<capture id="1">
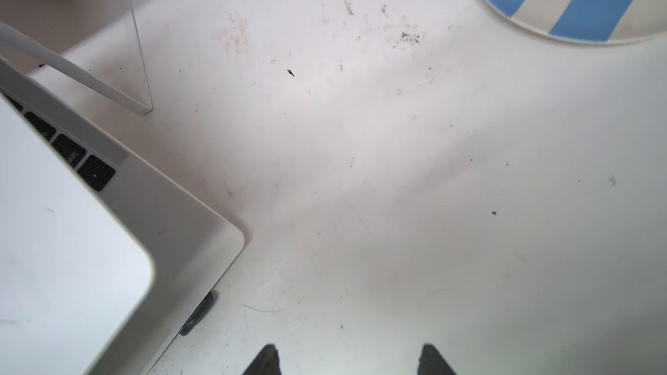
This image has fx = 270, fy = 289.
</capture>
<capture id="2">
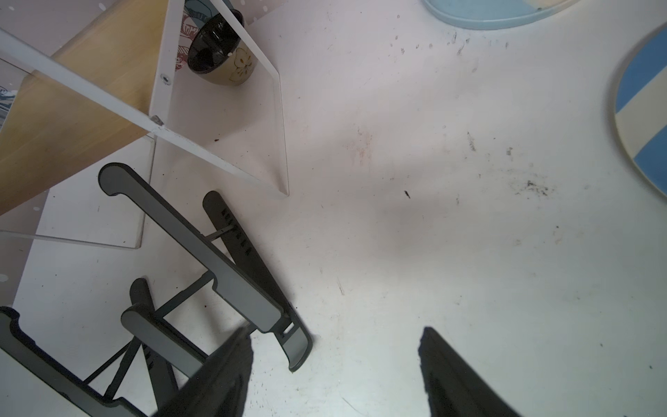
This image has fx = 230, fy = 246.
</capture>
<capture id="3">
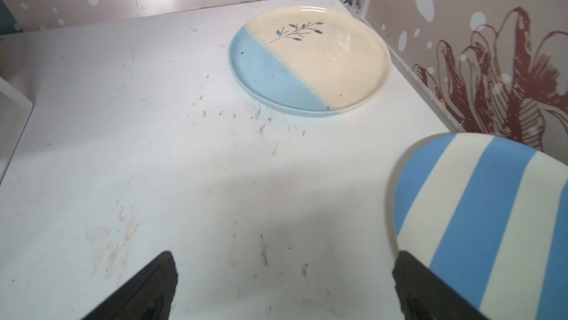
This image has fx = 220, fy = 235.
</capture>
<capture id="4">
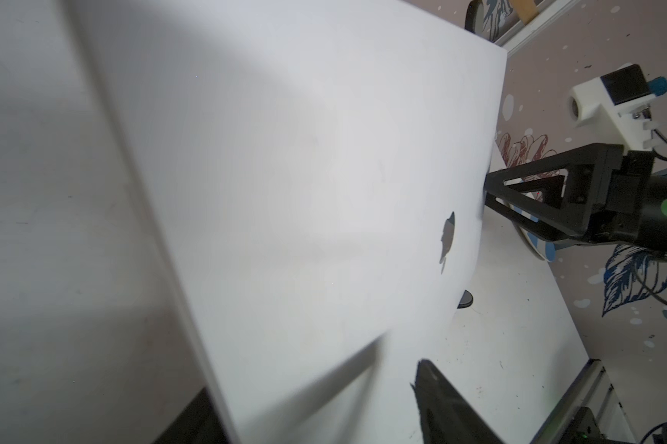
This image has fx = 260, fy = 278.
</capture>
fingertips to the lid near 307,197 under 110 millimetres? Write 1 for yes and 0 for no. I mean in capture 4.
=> 1
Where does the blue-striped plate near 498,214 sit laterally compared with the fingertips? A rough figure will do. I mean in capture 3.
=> That's 184 millimetres right.
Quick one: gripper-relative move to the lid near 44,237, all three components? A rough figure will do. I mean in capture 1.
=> Estimate: 123 millimetres left, 28 millimetres up and 29 millimetres forward.
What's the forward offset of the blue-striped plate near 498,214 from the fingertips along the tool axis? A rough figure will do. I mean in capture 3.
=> About 79 millimetres.
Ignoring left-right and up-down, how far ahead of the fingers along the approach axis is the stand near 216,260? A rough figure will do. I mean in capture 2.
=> The stand near 216,260: 107 millimetres.
